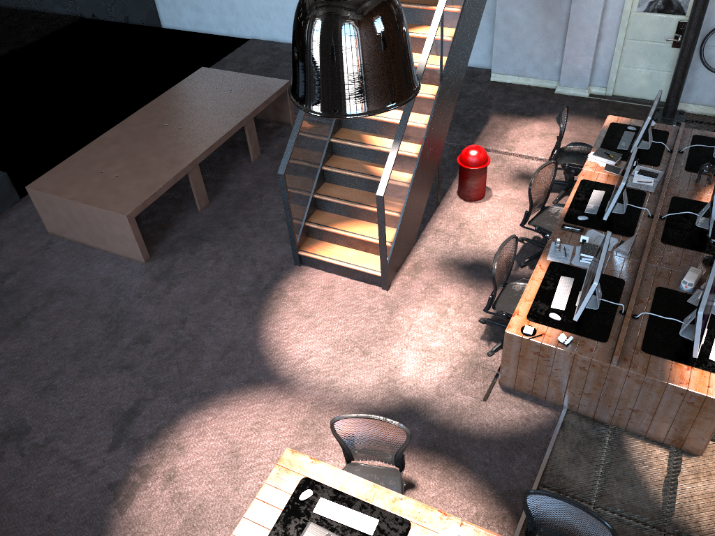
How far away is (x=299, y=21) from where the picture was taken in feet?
6.18

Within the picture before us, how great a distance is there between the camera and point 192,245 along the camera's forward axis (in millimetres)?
7717

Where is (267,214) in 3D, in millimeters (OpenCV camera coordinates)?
(-1173, -698, 8097)

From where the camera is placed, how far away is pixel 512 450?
5282 mm

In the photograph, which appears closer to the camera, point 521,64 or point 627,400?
point 627,400

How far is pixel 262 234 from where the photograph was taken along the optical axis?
7.78m

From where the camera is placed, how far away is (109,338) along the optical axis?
6615 millimetres

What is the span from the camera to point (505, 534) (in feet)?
15.6

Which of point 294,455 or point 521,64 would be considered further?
point 521,64

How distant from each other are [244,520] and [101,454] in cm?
201

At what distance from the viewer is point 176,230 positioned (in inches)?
314

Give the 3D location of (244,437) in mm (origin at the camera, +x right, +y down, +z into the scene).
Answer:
(-1015, 1530, 5572)

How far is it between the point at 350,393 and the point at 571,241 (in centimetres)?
263

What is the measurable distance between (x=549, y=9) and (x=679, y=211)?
4.56 meters

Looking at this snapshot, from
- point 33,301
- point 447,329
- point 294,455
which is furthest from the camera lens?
point 33,301

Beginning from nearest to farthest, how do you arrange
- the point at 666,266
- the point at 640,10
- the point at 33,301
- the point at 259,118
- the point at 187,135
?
1. the point at 666,266
2. the point at 33,301
3. the point at 187,135
4. the point at 640,10
5. the point at 259,118

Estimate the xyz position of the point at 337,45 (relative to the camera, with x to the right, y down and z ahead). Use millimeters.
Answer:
(-59, -658, 1827)

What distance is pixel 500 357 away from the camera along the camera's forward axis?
19.8ft

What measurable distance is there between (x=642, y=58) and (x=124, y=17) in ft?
32.2

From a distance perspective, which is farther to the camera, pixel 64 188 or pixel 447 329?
pixel 64 188

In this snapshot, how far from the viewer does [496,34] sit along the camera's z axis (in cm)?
1004

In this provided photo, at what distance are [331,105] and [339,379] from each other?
14.3 ft

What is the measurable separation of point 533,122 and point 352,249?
4055 mm
